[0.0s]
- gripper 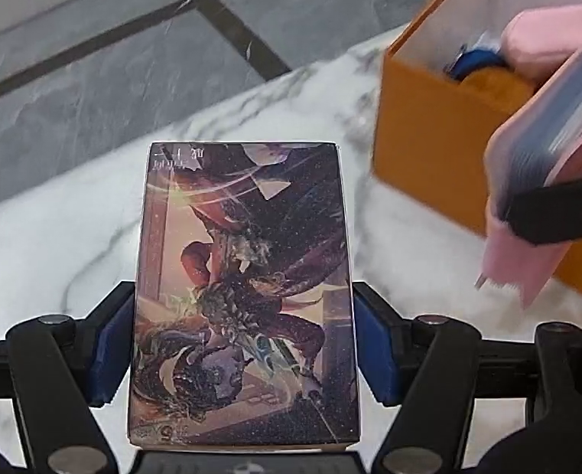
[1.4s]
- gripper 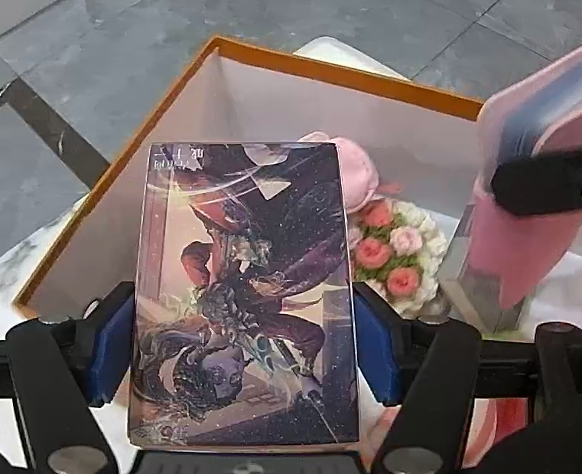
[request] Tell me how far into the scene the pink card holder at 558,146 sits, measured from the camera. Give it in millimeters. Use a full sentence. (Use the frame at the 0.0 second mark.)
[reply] From where the picture was taken, the pink card holder at 558,146 is about 161 mm away.
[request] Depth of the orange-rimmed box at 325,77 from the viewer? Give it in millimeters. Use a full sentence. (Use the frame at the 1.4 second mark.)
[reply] The camera depth at the orange-rimmed box at 325,77 is 336 mm.
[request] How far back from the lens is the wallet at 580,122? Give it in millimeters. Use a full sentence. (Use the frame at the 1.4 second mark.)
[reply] In camera coordinates, the wallet at 580,122 has a depth of 157 mm.
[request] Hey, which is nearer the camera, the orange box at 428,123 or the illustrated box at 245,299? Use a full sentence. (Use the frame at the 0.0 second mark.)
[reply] Comparing the orange box at 428,123 and the illustrated box at 245,299, the smaller distance from the camera belongs to the illustrated box.
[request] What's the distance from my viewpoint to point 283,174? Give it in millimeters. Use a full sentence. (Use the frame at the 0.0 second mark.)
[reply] The distance from the camera to point 283,174 is 157 mm.
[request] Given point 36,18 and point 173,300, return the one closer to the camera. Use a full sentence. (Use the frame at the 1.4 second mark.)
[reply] Checking point 36,18 against point 173,300, the one with less depth is point 173,300.
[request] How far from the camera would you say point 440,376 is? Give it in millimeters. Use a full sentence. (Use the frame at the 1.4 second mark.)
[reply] The distance from the camera to point 440,376 comes out to 88 mm.
